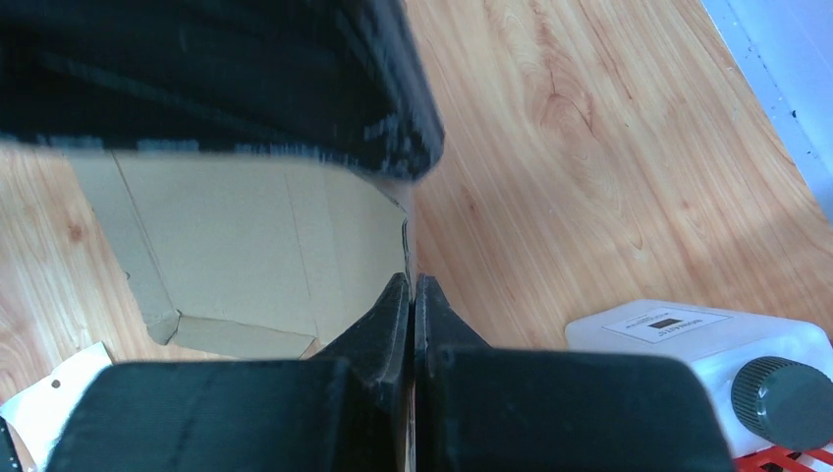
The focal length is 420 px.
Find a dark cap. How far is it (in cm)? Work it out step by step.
Position in the image: (782, 390)
Opposite edges: (781, 358), (781, 445)
Size in the image = 445 − 358 = 87 px
Physical size ≈ 3.4 cm
Distance = focal length × physical size / size in the image = 420 × 3.4 / 87 = 16.4 cm
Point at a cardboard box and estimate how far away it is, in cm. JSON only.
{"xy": [258, 243], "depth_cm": 29.3}
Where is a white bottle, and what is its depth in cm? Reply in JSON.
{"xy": [758, 358], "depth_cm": 18.3}
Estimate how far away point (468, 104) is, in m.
0.367
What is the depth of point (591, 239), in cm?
35.4
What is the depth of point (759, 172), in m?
0.352
